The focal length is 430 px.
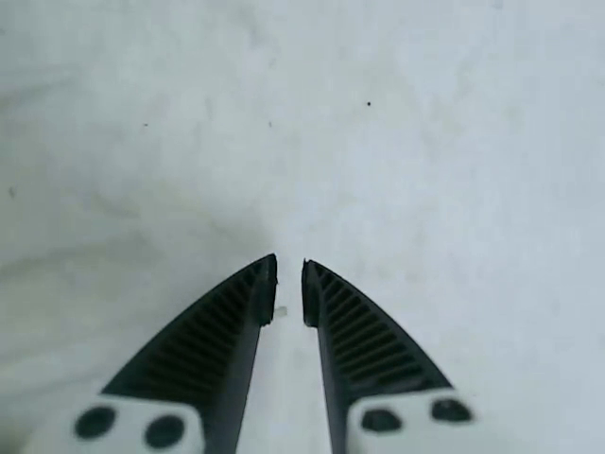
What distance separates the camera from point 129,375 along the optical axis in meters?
0.089

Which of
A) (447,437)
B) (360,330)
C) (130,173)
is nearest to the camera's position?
(447,437)

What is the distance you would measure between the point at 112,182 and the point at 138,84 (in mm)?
33

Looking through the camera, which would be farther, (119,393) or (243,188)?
(243,188)

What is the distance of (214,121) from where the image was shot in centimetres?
14.8

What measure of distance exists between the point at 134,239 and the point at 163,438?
0.086 metres

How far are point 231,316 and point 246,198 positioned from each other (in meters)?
0.055

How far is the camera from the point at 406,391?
0.087 m

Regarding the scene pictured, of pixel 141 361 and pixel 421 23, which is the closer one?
pixel 141 361

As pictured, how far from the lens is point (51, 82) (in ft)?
0.438

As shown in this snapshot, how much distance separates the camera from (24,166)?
0.134 meters

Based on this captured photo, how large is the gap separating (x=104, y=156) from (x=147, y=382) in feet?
0.272

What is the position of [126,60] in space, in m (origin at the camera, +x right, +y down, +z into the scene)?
(-0.059, -0.054, 0.138)

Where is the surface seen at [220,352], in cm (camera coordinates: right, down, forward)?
(-2.0, 2.9, 9.8)

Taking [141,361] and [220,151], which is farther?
[220,151]

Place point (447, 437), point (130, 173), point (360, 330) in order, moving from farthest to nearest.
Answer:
point (130, 173), point (360, 330), point (447, 437)

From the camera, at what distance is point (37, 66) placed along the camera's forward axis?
0.132 metres

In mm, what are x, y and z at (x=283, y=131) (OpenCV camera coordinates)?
(-10, -35, 154)

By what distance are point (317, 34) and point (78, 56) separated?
0.079 metres

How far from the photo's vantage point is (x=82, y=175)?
139 mm

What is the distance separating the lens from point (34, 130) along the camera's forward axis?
0.134m

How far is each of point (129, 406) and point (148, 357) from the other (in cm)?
1.6

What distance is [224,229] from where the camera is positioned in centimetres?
15.3
